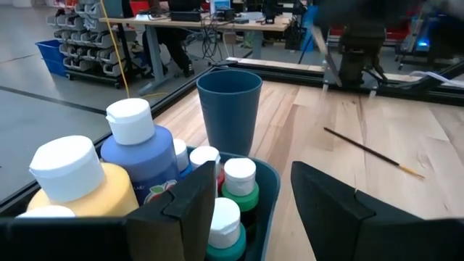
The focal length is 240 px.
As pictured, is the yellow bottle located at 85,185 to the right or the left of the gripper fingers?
Left

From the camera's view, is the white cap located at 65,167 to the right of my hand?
No

